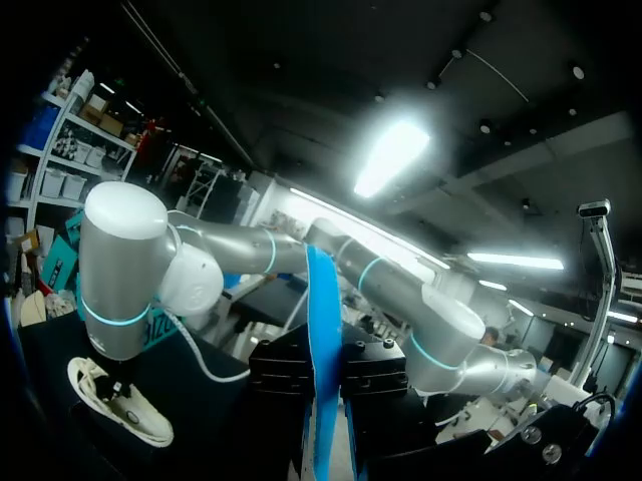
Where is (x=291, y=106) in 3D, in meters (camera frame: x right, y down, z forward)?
(-0.593, -2.332, 2.928)

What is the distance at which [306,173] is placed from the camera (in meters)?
5.567

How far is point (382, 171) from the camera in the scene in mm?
3004

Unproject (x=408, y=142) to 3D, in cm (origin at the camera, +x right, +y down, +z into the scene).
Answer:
(91.7, -117.2, 205.2)

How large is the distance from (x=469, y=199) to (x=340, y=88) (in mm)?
2866

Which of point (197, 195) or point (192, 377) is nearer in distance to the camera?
point (192, 377)

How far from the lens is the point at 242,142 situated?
468.0 centimetres

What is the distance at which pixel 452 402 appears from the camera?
1.310 meters

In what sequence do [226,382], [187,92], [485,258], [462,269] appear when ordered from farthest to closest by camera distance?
[462,269]
[485,258]
[187,92]
[226,382]

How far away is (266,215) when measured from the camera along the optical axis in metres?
5.684

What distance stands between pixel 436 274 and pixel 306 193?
4.318m

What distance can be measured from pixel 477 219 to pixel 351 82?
11.539 ft

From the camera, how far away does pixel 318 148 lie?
4064 millimetres

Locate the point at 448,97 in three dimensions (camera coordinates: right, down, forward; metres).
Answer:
(1.314, -1.614, 1.577)

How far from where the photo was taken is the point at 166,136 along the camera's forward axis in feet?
11.179

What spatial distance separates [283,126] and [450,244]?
5.258 meters

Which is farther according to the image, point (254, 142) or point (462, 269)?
point (462, 269)

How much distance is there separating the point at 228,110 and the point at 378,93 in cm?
320.7

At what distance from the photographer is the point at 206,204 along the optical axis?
5.672ft

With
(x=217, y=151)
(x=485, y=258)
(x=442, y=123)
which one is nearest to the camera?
(x=442, y=123)

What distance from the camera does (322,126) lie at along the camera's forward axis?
3.248 m

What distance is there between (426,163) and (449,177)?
43.3cm

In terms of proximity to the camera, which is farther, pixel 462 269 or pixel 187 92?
pixel 462 269
